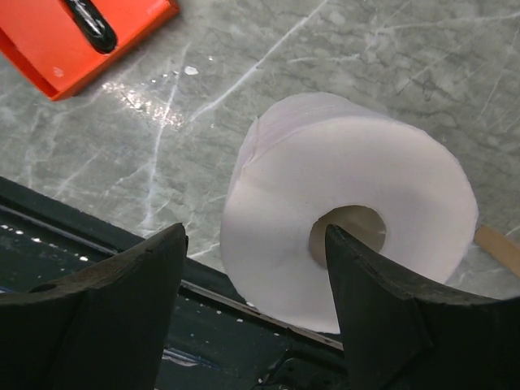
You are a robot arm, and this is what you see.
The lateral correction needed for the bare white roll near x=318, y=154 is to the right.
The forward distance from the fingertips along the gripper's pointing direction to the bare white roll near x=318, y=154 is 1.0 centimeters.
